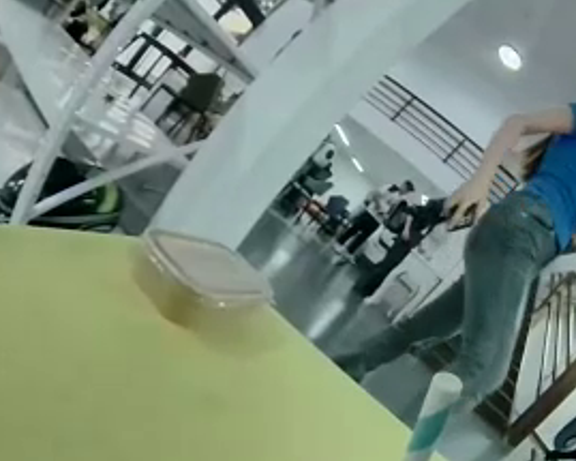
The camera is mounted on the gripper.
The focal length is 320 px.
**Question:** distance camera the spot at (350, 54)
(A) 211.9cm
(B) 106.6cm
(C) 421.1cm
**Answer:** B

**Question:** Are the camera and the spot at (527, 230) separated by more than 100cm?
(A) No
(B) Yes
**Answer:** A

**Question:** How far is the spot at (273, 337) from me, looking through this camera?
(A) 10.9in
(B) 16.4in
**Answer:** B

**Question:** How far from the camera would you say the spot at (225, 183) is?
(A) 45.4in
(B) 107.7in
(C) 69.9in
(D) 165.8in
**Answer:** A

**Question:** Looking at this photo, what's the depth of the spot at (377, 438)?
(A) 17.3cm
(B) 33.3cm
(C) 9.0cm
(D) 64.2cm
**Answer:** B

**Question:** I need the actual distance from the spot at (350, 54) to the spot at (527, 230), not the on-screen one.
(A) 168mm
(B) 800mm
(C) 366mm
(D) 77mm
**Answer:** B

